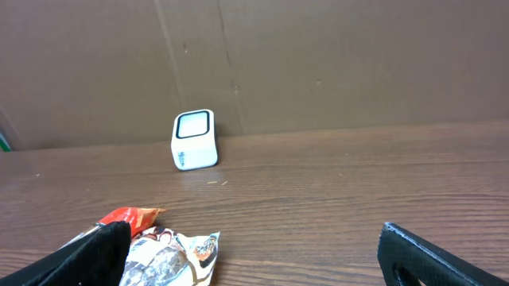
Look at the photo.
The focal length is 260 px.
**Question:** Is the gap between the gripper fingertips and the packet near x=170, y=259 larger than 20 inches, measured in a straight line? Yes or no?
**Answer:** no

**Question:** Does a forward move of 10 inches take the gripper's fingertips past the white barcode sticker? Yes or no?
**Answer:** yes

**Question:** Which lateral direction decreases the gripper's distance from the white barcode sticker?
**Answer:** left

